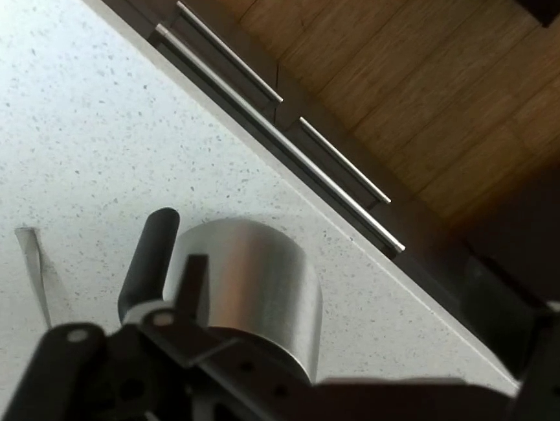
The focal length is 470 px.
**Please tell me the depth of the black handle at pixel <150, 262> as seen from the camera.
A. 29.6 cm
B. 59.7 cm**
A. 29.6 cm

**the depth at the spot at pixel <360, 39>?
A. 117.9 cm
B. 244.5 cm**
A. 117.9 cm

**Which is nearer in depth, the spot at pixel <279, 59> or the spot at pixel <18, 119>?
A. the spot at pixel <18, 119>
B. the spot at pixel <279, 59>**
A. the spot at pixel <18, 119>

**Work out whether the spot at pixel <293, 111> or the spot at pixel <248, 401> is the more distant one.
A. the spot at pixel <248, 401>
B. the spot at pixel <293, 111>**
B. the spot at pixel <293, 111>

